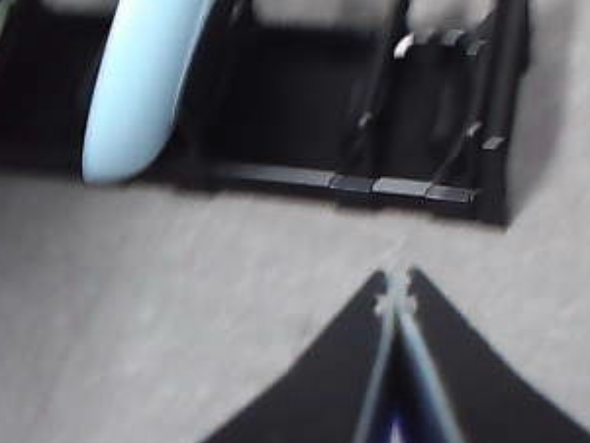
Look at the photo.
The picture puts the rack at (432, 116) at a depth of 0.49 meters.
The distance from the camera to pixel (502, 398) is 0.09 meters.
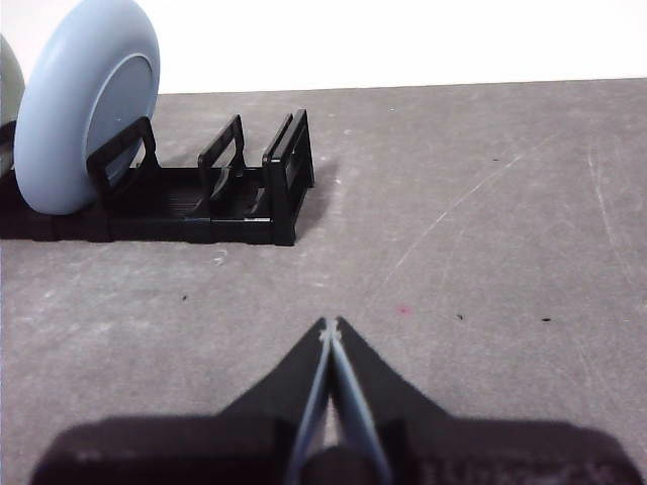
The picture puts the blue plate at (86, 106) at a depth of 0.33 meters.
The distance from the camera to pixel (562, 276) is 0.33 meters.
